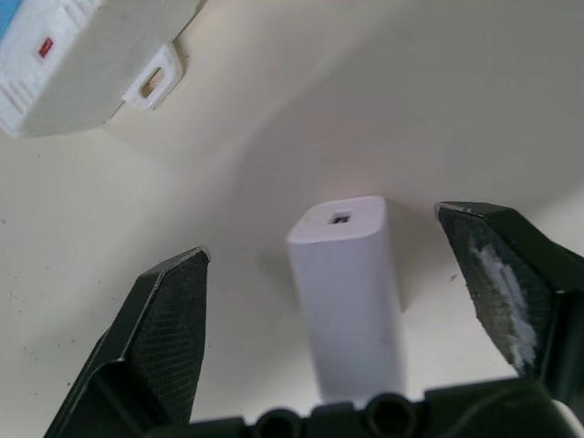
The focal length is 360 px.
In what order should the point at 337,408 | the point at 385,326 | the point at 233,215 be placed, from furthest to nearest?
the point at 233,215 → the point at 385,326 → the point at 337,408

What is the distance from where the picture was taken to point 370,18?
0.316ft

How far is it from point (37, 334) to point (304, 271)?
152mm

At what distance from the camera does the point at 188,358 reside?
8.3 centimetres

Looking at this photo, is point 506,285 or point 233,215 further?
point 233,215

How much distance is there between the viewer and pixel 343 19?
98 mm

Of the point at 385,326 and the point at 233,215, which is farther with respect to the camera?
the point at 233,215

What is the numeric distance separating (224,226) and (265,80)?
0.050 meters

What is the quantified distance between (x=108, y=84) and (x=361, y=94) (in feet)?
0.240

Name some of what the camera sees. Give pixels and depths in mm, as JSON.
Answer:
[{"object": "white charger", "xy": [350, 293], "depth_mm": 85}]

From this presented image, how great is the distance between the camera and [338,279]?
86 mm

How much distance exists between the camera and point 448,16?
9.2cm

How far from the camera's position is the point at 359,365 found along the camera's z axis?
8.8 cm

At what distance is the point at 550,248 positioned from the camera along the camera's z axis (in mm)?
66

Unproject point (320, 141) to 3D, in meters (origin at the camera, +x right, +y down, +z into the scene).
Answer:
(0.010, -0.023, 0.109)

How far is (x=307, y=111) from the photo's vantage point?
0.107m

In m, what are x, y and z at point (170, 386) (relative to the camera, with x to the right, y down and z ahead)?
(-0.024, 0.034, 0.073)
